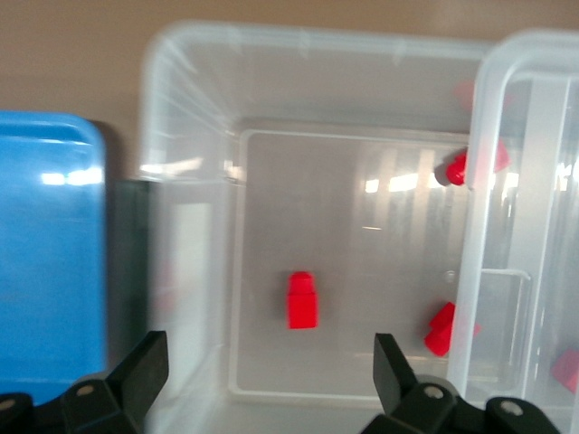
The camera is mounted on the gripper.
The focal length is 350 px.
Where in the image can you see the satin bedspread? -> I'd need a view that shows the satin bedspread, and this one doesn't.
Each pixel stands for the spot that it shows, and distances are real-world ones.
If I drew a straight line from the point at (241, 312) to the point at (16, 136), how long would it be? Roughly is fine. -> ~32 cm
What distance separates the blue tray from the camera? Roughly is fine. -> ~40 cm
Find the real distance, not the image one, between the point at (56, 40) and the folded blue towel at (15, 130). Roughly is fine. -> I can't answer that: there isn't a folded blue towel in the photo.
